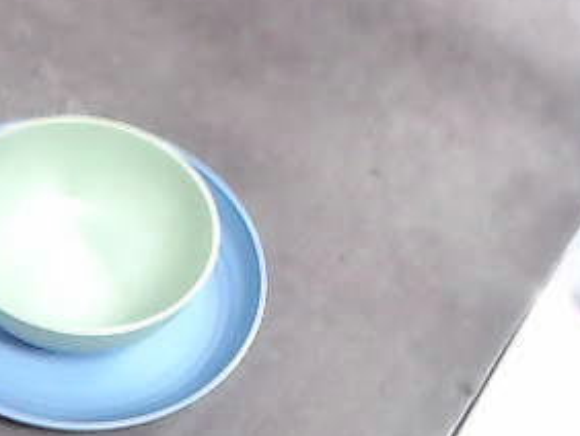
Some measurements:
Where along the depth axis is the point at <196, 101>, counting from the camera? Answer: 0.623m
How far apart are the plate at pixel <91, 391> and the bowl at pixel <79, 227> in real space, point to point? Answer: 0.103m
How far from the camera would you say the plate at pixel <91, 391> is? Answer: 0.458m
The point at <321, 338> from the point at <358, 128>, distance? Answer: 0.178m
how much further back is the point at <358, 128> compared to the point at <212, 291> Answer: 0.135m
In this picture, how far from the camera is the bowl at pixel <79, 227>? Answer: 0.517m
